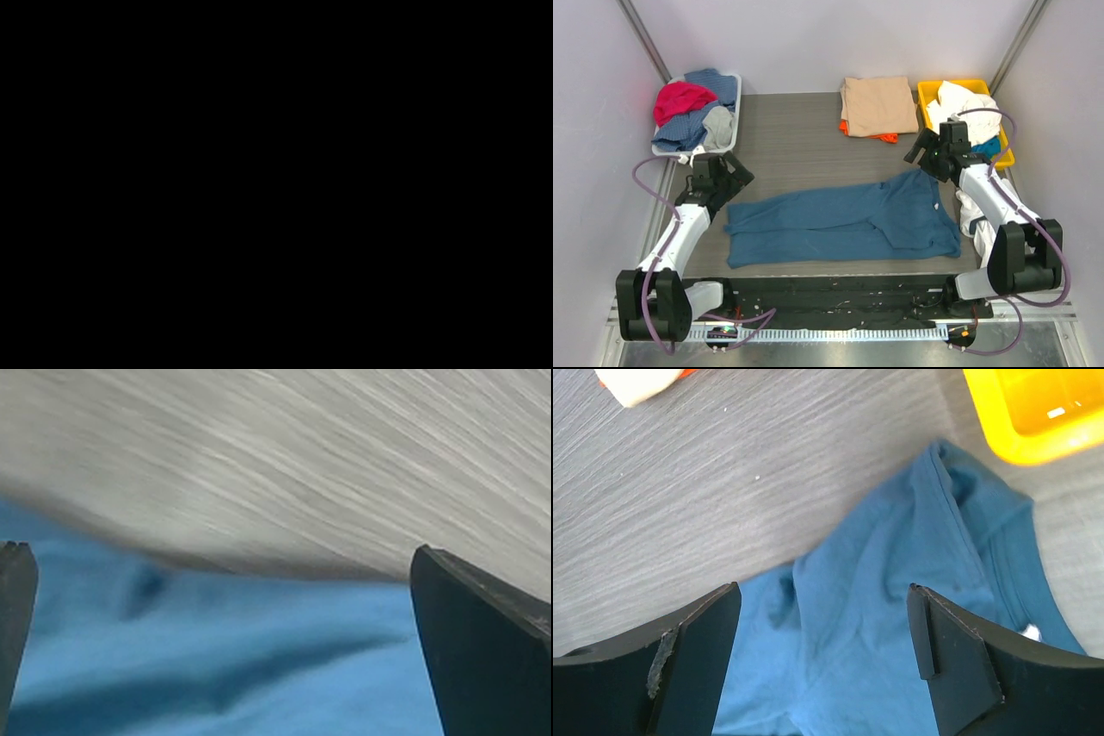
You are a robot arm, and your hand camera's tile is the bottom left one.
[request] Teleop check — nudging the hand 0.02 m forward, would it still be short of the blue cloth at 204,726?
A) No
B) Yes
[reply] A)
